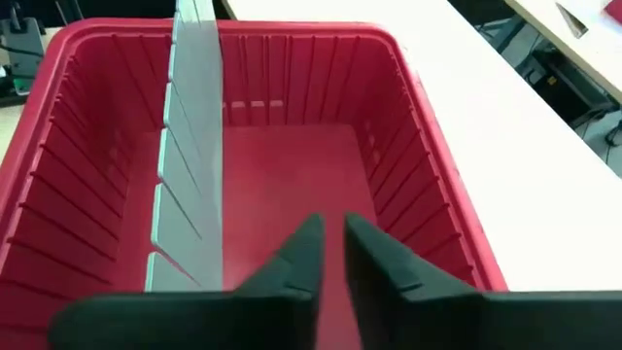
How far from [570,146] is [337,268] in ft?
2.319

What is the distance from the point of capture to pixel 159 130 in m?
0.540

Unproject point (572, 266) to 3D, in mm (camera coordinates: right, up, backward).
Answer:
(492, -169, -578)

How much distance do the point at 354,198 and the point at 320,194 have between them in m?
0.057

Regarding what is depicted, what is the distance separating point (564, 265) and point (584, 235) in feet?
0.349

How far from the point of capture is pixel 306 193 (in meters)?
0.518

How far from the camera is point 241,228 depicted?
469 millimetres

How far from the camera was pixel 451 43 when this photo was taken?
881 mm

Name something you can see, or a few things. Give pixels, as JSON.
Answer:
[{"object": "panel", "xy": [190, 155]}]

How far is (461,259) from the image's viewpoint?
0.305 meters

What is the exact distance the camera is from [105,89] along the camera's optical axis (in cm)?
42.7

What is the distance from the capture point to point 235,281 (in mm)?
423

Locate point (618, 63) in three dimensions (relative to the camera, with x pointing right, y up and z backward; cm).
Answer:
(106.9, 38.3, -107.7)

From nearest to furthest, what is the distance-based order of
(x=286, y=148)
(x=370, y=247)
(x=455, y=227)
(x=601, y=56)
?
(x=370, y=247)
(x=455, y=227)
(x=286, y=148)
(x=601, y=56)

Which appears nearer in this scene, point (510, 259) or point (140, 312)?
point (140, 312)

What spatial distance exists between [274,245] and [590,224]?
659 millimetres

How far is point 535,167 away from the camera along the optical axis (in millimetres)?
693

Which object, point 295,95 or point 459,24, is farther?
point 459,24
